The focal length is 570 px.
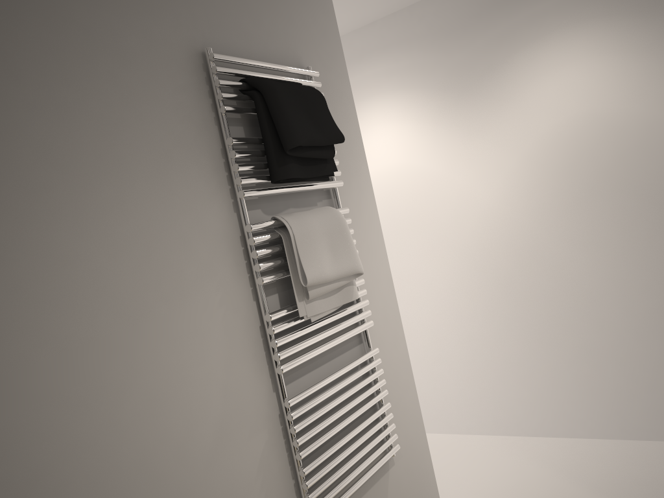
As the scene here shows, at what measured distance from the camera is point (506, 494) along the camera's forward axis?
8.76ft

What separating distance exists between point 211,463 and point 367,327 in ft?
2.26

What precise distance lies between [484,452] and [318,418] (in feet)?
6.21

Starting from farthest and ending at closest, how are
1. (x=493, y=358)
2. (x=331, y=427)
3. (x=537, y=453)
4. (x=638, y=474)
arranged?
(x=493, y=358) → (x=537, y=453) → (x=638, y=474) → (x=331, y=427)

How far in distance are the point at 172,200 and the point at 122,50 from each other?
0.35 meters

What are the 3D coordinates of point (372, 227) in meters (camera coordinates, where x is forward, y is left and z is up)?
(2.04, -0.14, 0.01)

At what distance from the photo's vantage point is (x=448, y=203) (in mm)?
3320

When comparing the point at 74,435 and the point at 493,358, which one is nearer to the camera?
the point at 74,435

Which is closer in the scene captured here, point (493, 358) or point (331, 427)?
point (331, 427)

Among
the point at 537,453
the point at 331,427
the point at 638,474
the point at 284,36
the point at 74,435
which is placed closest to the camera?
the point at 74,435

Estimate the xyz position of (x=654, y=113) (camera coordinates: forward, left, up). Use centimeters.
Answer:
(269, -151, 55)

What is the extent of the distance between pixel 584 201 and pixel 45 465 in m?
2.67

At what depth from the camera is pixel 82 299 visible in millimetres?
1113

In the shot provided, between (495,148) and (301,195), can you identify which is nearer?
(301,195)

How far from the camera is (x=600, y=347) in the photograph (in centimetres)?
296

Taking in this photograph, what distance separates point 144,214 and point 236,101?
431 millimetres

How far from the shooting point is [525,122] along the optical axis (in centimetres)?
302

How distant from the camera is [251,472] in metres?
1.39

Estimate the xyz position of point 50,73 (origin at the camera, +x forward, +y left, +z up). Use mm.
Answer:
(1141, 558, 311)

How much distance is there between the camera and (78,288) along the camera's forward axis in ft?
3.64

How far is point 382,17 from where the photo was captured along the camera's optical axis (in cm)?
340

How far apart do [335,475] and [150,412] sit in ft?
2.03

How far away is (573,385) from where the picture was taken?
10.0ft
